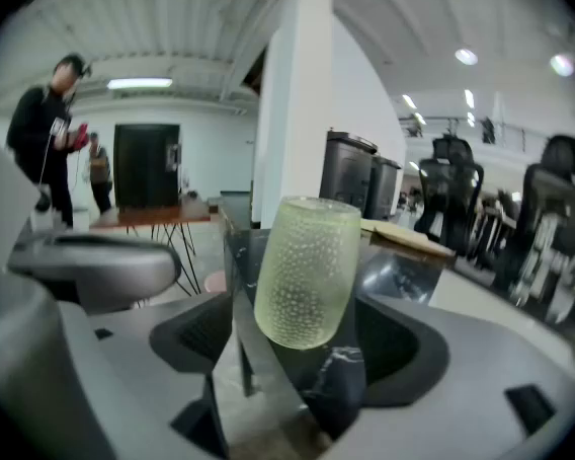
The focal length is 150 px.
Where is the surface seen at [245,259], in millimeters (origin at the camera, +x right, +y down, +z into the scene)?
(-57, 41, 203)

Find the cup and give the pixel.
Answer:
(304, 271)

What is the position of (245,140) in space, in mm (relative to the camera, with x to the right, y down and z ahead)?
(-1114, -2358, 3571)

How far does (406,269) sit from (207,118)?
14.418ft

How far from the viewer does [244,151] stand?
12.036ft

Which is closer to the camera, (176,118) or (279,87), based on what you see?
(279,87)

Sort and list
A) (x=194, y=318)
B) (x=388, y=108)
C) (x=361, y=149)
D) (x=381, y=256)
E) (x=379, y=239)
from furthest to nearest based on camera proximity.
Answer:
(x=388, y=108)
(x=361, y=149)
(x=379, y=239)
(x=381, y=256)
(x=194, y=318)

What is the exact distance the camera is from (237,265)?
0.19m

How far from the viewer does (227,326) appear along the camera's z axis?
80mm

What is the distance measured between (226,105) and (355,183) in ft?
11.67

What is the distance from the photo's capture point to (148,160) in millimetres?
603

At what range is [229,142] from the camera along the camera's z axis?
11.120 ft

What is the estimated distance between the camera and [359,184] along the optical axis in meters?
1.17

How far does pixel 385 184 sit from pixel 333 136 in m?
1.02

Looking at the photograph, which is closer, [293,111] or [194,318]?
[194,318]

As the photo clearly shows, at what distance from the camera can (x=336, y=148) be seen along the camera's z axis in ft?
3.23

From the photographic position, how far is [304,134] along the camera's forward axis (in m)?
0.64

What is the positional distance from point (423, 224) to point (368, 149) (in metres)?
0.75
